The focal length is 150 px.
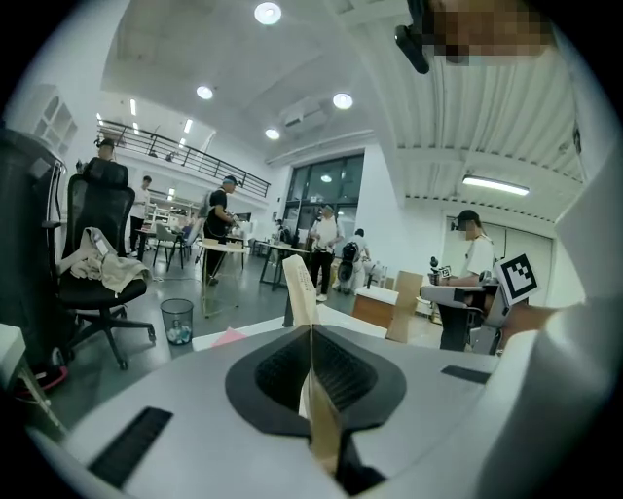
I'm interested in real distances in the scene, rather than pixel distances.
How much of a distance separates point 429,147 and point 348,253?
2.238 meters

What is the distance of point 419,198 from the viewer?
3.148 meters

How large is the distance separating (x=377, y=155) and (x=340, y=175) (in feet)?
4.802

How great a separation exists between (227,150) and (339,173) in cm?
450.1

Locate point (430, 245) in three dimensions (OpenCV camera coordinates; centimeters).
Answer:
(285.3, -13.4, 296.6)

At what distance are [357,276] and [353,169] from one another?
3726 mm

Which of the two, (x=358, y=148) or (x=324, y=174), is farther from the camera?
(x=324, y=174)

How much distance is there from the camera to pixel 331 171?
5.083 meters

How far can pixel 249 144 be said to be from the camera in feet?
17.428

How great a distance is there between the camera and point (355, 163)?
455.3 centimetres

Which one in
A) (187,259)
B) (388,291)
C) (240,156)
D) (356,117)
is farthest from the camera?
(240,156)

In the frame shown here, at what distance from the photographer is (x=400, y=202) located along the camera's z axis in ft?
10.354

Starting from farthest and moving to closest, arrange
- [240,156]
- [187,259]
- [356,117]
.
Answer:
1. [240,156]
2. [356,117]
3. [187,259]

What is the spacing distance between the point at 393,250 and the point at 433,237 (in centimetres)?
104.5

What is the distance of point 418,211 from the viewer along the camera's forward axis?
10.382 feet

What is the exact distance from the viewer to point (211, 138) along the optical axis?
4.126m

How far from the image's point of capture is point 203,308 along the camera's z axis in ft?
4.069

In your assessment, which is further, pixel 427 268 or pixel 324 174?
pixel 324 174

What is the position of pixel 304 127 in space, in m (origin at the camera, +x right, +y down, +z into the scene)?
(-0.260, -4.329, 4.263)

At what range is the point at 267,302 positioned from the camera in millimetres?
1869

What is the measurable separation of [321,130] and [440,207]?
14.788 feet

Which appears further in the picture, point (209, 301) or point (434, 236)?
point (434, 236)

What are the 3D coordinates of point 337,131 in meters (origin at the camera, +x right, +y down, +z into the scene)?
(0.877, -4.094, 4.184)
